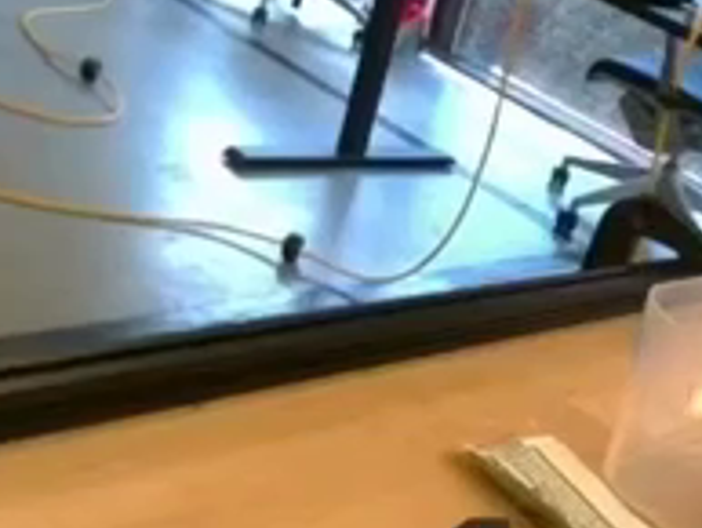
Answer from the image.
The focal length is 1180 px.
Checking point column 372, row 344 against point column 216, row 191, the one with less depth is point column 372, row 344.
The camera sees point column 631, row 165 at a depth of 3.3 meters.
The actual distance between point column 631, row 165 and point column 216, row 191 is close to 1.2 meters.
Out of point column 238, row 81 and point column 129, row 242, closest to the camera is point column 129, row 242.
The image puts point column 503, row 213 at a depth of 3.0 meters.
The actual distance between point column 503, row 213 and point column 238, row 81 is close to 0.9 meters.
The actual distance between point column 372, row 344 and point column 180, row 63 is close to 2.9 meters.
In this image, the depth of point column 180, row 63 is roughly 3.4 meters.
